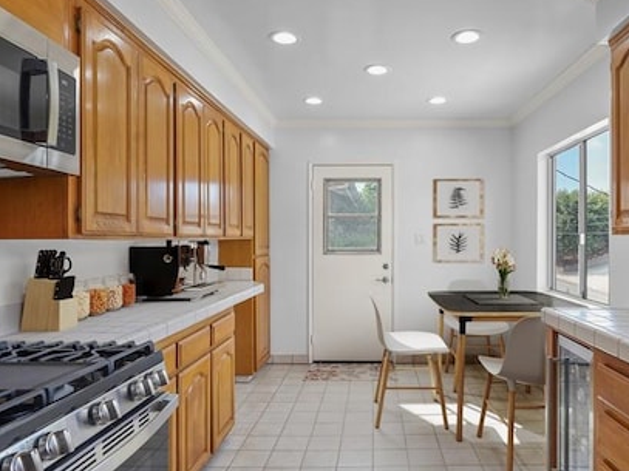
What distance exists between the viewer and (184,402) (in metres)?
2.24

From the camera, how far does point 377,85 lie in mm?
3703

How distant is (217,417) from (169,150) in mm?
1483

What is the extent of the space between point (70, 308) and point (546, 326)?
6.78 feet

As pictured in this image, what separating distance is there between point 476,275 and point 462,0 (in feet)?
9.80

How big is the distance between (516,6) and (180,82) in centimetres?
185

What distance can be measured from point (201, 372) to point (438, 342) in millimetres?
1619

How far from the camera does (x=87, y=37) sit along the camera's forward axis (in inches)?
74.7

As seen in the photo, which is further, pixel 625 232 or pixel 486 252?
pixel 486 252

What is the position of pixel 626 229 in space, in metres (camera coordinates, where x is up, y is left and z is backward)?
(0.03, -1.38, -1.95)

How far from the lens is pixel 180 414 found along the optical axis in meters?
2.21

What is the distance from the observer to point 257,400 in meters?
3.78

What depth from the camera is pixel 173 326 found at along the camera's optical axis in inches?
83.0

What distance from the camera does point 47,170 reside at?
65.2 inches

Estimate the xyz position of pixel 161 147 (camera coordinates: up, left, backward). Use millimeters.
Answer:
(446, 763, -2534)

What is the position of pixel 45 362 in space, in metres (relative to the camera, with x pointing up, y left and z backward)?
(-0.37, 0.77, -1.47)

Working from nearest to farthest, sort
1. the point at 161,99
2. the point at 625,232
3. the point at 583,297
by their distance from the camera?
1. the point at 625,232
2. the point at 161,99
3. the point at 583,297

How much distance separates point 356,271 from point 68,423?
3.79 m

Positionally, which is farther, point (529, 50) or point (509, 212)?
point (509, 212)

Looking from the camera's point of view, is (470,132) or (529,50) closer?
(529,50)

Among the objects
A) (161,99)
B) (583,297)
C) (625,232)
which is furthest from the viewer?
(583,297)

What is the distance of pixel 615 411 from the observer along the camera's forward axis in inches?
58.7

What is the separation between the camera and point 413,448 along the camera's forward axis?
2.79m
